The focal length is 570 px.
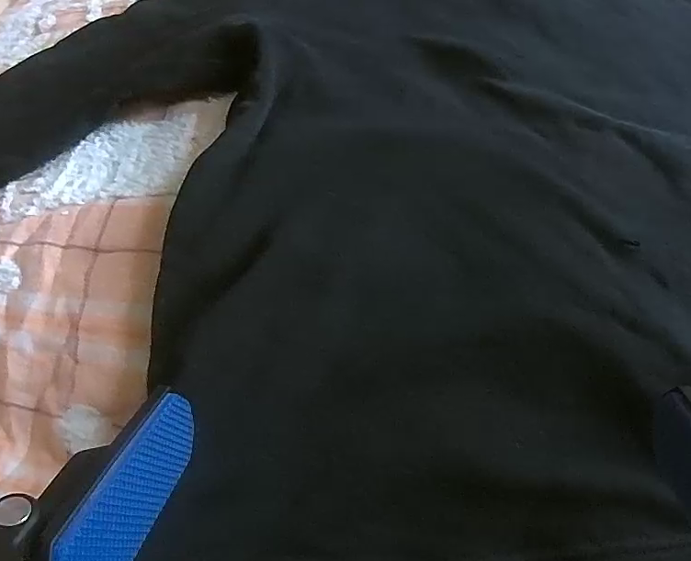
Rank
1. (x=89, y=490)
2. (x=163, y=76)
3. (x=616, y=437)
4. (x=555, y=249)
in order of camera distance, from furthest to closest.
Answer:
1. (x=163, y=76)
2. (x=555, y=249)
3. (x=616, y=437)
4. (x=89, y=490)

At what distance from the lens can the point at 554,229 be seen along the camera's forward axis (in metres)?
0.214

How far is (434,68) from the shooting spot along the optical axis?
290 millimetres

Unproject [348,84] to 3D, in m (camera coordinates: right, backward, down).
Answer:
(0.000, -0.274, -0.099)

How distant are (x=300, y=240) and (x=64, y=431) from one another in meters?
0.120

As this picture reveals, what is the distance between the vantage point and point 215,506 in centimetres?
17.2

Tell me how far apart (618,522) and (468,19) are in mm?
290

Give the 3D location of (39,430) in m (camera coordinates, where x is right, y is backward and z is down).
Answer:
(-0.122, -0.196, 0.060)

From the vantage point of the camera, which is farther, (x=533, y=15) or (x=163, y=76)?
(x=533, y=15)

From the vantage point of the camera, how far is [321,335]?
19.4 cm

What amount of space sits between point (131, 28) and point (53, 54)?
63 mm

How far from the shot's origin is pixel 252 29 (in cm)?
28.1

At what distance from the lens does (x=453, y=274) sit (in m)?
0.205

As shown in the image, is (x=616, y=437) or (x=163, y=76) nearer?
(x=616, y=437)

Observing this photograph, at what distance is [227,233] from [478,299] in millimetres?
97

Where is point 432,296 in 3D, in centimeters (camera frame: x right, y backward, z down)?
(3.1, -20.1, 0.6)

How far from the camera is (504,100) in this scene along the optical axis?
270 mm

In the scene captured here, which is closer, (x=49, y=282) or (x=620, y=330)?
(x=620, y=330)

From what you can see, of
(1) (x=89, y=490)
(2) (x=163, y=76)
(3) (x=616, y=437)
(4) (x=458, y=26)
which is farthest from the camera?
(4) (x=458, y=26)

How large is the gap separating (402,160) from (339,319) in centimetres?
8.0

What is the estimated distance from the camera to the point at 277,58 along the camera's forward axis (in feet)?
0.890

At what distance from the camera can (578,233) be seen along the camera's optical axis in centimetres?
21.2

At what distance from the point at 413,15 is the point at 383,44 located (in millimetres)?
40
